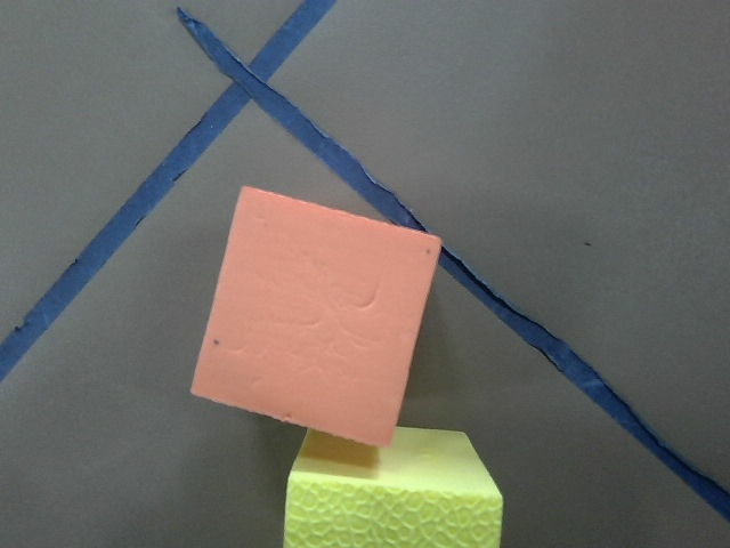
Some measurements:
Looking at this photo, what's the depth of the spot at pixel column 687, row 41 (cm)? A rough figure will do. around 21 centimeters
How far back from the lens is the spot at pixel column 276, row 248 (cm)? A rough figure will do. around 15 centimeters
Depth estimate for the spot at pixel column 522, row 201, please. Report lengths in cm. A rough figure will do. around 21 centimeters
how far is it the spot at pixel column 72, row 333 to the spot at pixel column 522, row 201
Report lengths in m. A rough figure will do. around 0.19 meters
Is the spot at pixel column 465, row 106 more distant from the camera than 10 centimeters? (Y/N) Y
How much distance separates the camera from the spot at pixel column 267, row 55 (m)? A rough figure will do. around 0.21 meters
